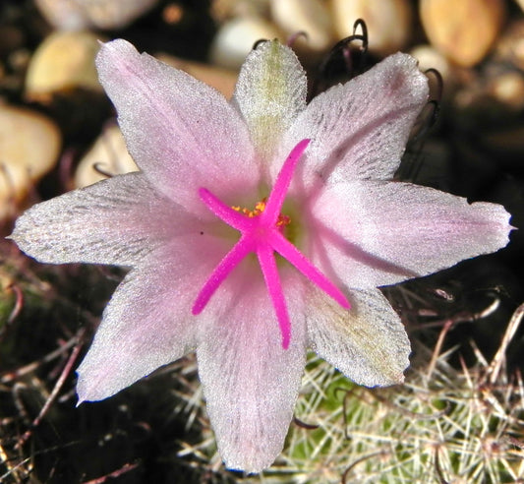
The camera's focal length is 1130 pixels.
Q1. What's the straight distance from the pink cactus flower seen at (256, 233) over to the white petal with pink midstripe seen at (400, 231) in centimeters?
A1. I'd say 0.7 centimetres.

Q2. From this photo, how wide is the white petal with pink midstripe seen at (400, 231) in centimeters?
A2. I'd put it at 0.5 centimetres.

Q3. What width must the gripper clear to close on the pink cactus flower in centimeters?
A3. My estimate is 2.4 centimetres.

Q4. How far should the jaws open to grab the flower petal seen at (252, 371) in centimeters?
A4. About 0.5 centimetres.

